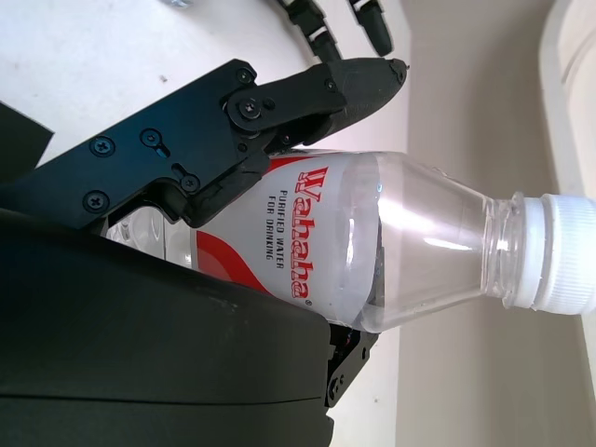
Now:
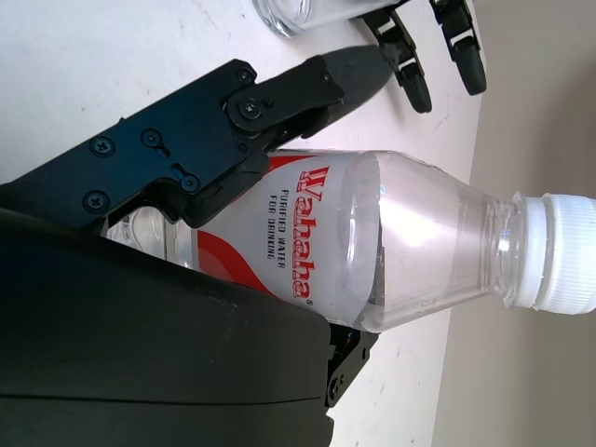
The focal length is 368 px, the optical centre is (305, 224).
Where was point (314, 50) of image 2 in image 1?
[215, 22]
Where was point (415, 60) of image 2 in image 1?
[326, 28]
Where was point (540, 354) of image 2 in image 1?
[482, 300]
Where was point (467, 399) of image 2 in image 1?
[422, 352]
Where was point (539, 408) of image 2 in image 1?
[485, 349]
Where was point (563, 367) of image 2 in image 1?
[502, 309]
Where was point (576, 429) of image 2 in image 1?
[517, 362]
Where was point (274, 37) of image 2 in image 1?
[166, 9]
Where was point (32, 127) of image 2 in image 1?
out of view
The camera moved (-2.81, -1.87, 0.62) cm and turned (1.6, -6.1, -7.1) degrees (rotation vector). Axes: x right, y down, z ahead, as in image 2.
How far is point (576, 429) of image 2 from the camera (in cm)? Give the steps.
Same point in image 1: (517, 362)
Lens distortion: small
Corrected for the turn = (517, 362) rotated by (-1.6, 6.1, 7.1) degrees = (554, 414)
Parallax in x = 554 - 576 = -22 px
Pixels from centre = 554 - 305 = 249 px
Depth = (focal length × move right - pixels from centre × move ahead) / parallax = (368 × (-2.81) - 249 × 0.62) / (-22) = (-1034.08 - 154.38) / (-22) = -1188.46 / (-22) = 54.0 cm
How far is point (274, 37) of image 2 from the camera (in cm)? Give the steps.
Same point in image 1: (166, 9)
Lens distortion: small
Corrected for the turn = (166, 9) rotated by (-1.6, 6.1, 7.1) degrees = (236, 16)
Parallax in x = 236 - 274 = -38 px
Pixels from centre = 236 - 305 = -69 px
Depth = (focal length × move right - pixels from centre × move ahead) / parallax = (368 × (-2.81) - (-69) × 0.62) / (-38) = (-1034.08 - (-42.78)) / (-38) = -991.3 / (-38) = 26.1 cm
